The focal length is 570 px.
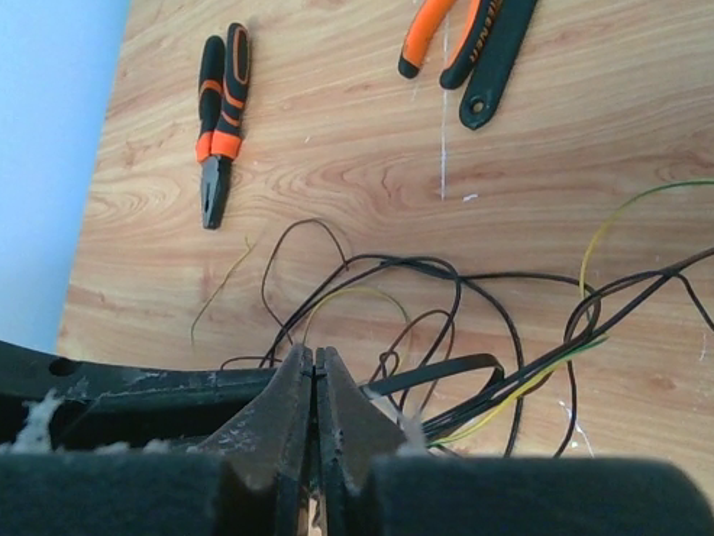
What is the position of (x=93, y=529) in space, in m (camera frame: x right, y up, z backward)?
(-0.015, -0.015, -0.030)

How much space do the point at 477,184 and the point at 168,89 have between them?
441 millimetres

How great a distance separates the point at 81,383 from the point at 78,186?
0.690 m

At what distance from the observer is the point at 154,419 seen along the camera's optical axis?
0.153 m

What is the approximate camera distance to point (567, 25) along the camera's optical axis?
32.4cm

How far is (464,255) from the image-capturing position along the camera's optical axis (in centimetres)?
33.4

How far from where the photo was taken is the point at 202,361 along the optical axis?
48.3 cm

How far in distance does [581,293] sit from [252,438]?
23.9 cm

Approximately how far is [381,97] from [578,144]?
0.501ft

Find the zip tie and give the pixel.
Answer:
[454,370]

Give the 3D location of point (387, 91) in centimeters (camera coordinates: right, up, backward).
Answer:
(2.1, 12.5, -40.5)

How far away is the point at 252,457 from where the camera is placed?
76 mm

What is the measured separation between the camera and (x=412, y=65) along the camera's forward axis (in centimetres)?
38.2

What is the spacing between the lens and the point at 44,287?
72.5 centimetres

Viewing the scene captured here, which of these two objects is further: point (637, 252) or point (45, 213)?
point (45, 213)

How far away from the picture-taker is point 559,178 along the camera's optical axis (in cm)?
30.7

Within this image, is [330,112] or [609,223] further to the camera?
[330,112]

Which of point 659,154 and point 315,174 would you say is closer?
point 659,154
